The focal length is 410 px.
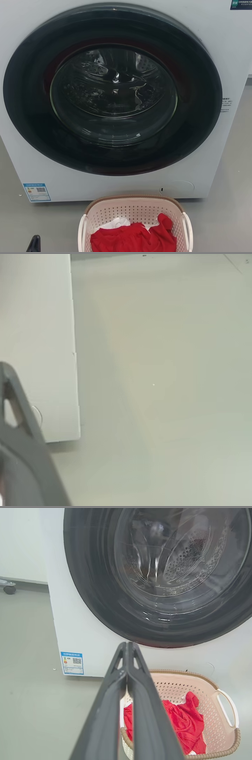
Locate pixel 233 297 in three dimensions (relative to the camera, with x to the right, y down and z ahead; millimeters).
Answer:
(230, -185, 1006)

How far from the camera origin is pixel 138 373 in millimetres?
809

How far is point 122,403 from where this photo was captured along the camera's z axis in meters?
0.75

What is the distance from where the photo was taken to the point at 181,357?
844 mm

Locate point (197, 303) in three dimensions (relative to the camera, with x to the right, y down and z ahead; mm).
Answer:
(154, -173, 994)

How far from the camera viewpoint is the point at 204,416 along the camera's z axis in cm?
72.9

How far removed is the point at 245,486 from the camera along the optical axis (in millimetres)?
634

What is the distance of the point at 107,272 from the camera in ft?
3.68

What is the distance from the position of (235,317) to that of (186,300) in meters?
0.12

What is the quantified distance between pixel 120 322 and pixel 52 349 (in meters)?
0.45

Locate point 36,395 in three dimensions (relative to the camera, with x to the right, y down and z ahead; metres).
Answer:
(-0.118, 0.021, 0.548)

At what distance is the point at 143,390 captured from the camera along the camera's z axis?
77.6cm

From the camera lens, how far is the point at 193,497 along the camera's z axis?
0.62m

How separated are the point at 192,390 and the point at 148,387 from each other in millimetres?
73

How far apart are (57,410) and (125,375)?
0.801 feet

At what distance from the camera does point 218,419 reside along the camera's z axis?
0.73 meters
